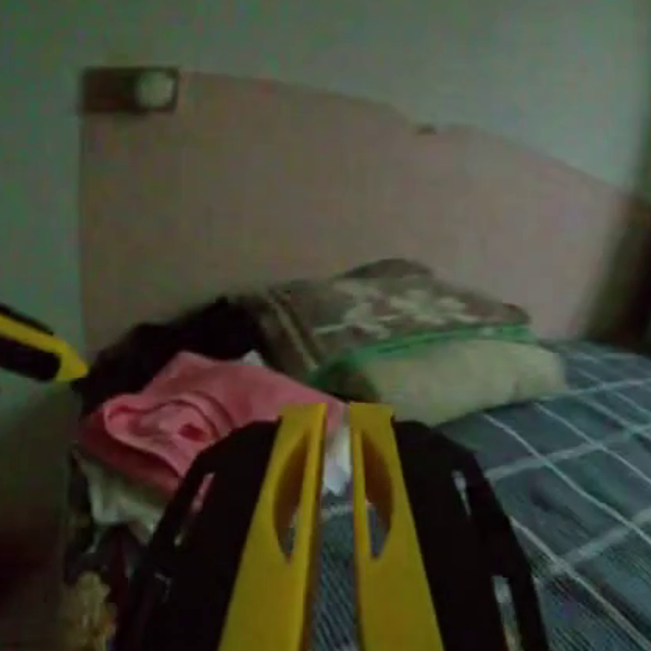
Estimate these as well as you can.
### the depth at the surface at (x=259, y=75)? No need to be exact. Reply in plain English.
From where the picture was taken, the surface at (x=259, y=75) is about 87cm away.

### Based on this photo, what's the distance between the surface at (x=400, y=311) and the surface at (x=259, y=75)? No need to be exact. Reply in plain English.
The actual distance between the surface at (x=400, y=311) and the surface at (x=259, y=75) is close to 58cm.

### If I'm looking through this camera, how far away is the surface at (x=28, y=480)? No need to be exact. Reply in plain English.
Looking through the camera, the surface at (x=28, y=480) is about 95cm away.

